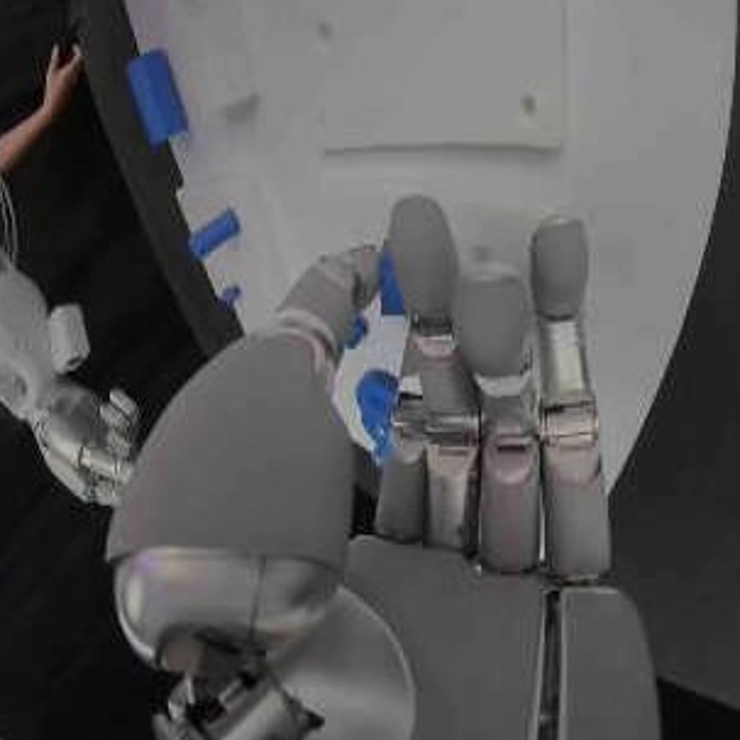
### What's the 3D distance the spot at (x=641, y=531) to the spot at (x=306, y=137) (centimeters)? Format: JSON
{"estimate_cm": 25.6}

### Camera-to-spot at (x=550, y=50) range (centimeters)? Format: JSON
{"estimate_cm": 7.0}

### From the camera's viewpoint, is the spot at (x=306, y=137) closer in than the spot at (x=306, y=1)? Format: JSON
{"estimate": false}

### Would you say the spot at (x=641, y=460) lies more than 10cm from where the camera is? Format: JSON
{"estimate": true}

